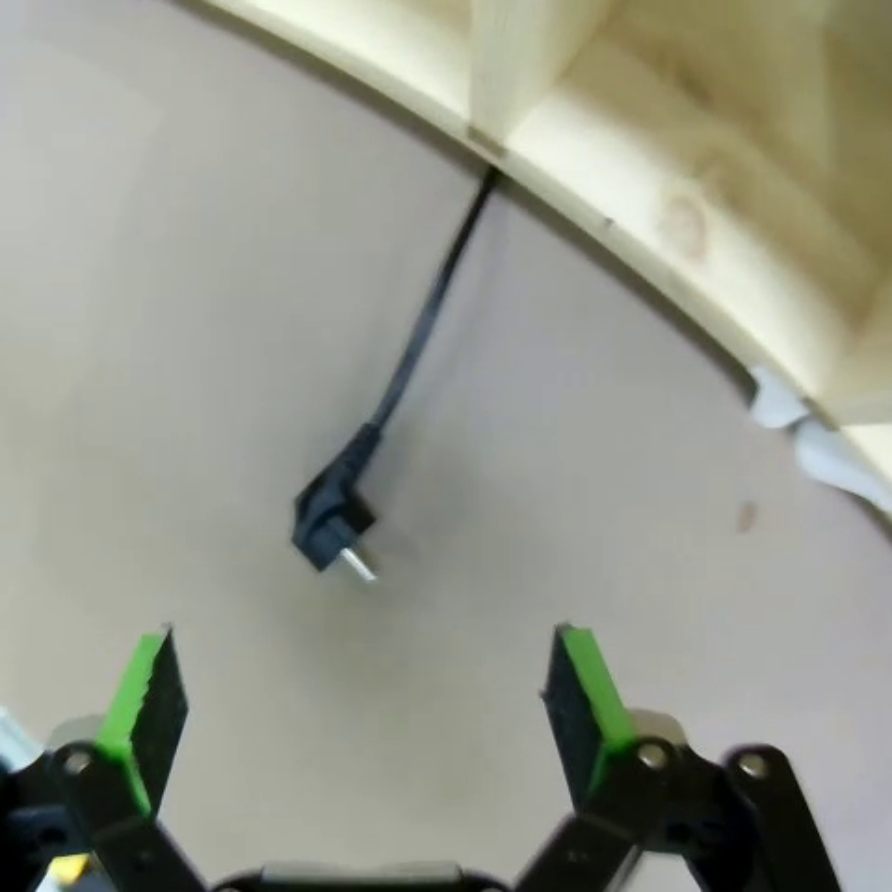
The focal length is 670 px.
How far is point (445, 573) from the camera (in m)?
0.322
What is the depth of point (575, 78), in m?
0.247
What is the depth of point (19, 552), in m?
0.352
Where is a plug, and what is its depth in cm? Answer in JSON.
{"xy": [335, 515], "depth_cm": 30.0}
